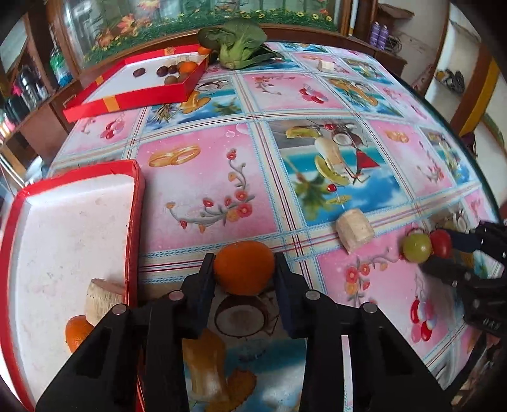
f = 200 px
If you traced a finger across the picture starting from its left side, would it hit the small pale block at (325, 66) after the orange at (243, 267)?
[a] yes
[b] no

[a] yes

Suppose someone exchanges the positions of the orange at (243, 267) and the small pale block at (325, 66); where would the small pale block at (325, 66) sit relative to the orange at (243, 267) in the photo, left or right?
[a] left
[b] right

[a] left

